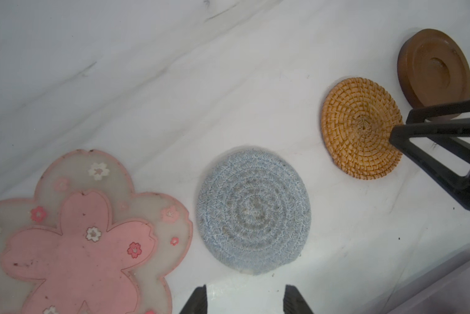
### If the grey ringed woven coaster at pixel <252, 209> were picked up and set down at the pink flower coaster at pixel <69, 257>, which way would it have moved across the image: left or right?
left

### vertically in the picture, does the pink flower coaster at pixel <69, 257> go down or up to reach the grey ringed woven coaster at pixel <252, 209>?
up

